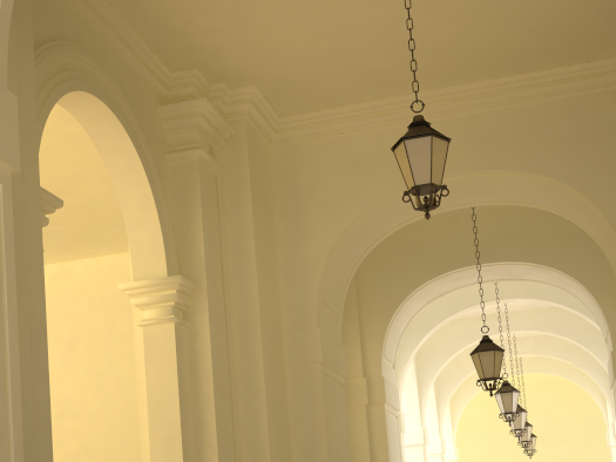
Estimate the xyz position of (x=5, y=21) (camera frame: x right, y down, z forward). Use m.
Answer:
(-1.62, -1.10, 5.75)

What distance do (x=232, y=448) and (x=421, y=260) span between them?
268 inches

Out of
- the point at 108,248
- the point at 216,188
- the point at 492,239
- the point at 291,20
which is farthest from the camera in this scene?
the point at 108,248

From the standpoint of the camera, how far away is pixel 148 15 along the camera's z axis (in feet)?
34.0

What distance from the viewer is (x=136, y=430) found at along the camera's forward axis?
681 inches

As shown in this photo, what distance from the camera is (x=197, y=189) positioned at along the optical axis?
1121 cm

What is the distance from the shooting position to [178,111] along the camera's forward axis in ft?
37.1

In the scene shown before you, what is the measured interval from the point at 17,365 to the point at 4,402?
0.84ft

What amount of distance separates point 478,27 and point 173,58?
10.4ft

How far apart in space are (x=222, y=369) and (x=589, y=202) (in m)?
4.62

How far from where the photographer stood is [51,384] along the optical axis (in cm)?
1793

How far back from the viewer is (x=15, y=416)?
513cm

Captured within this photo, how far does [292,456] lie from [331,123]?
405 centimetres

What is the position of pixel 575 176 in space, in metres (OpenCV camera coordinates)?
(3.05, -0.60, 12.06)

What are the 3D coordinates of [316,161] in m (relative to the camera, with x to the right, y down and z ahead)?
(0.10, -0.83, 12.89)

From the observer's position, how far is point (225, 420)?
10.8 metres

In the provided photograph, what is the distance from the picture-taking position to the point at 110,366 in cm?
1772

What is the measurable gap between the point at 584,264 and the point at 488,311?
890 centimetres

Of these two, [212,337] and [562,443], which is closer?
[212,337]

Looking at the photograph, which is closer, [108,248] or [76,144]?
[76,144]

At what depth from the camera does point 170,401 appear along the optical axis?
33.8 ft

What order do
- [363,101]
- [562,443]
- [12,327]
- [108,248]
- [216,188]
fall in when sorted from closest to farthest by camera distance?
[12,327] → [216,188] → [363,101] → [108,248] → [562,443]

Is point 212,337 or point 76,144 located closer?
point 212,337
